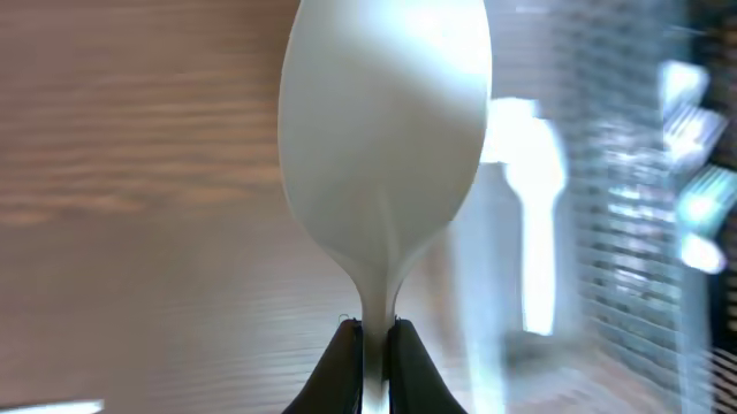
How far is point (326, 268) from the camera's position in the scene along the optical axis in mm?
282

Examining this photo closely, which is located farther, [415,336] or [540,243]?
[540,243]

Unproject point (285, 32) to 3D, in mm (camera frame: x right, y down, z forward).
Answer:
(-64, -129, 273)

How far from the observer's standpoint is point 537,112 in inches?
11.54

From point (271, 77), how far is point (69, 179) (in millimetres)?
158

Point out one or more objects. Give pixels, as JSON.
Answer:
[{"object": "white plastic spoon", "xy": [386, 137]}]

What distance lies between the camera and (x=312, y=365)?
283 millimetres

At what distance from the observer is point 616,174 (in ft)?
0.924

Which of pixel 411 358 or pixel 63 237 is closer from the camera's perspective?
pixel 411 358

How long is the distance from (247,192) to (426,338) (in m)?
0.177

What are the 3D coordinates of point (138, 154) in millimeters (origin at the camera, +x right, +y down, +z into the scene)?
(-166, -38, 264)

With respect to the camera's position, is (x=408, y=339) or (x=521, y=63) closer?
(x=408, y=339)

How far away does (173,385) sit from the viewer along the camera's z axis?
271 millimetres

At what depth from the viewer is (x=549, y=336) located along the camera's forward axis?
0.999 feet

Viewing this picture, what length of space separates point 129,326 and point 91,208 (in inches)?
3.46

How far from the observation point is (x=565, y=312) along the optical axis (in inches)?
11.95

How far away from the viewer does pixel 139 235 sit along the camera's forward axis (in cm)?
26.5

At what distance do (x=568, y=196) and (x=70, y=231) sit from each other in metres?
0.370
